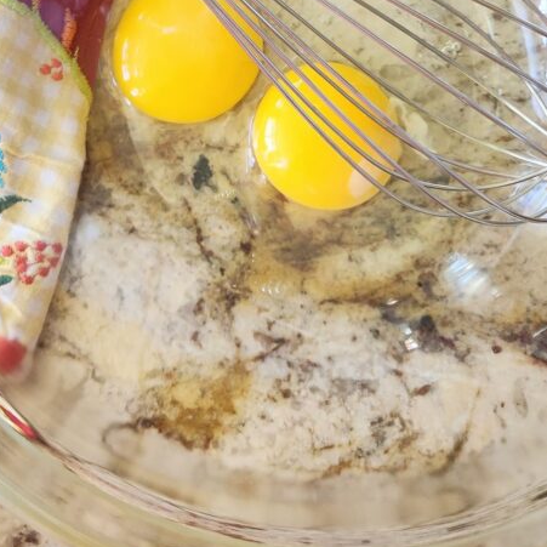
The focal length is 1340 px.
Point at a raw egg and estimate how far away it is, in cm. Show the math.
Location: (180, 55)
Opposite edges: (131, 0), (227, 109)
Size in pixels = sqrt((227 - 131)^2 + (109 - 0)^2) = 145 px
Actual size ≈ 4.0 cm
Distance = focal length * actual size / size in pixels = 1340 * 4.0 / 145 = 37.0 cm
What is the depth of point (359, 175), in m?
0.367
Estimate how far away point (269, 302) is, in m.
0.362
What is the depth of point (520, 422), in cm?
34.2
